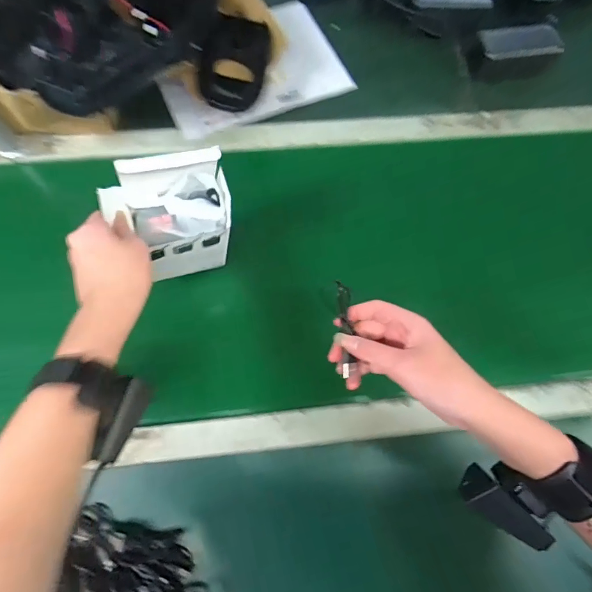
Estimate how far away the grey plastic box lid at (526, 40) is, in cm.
63.0
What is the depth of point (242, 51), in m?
0.543
